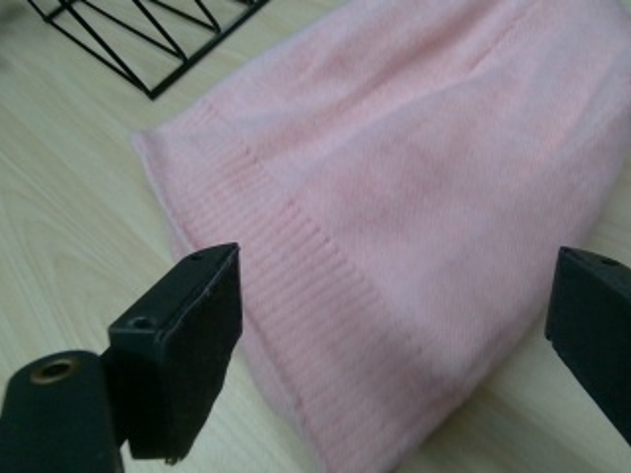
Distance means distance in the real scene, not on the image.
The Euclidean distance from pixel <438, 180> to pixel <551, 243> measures 1.8 in.
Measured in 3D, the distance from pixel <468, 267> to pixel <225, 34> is 9.4 in.
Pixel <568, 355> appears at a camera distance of 3.3 in.
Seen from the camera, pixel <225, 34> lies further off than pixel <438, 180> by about 5.3 in.
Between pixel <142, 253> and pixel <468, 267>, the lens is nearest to pixel <468, 267>.
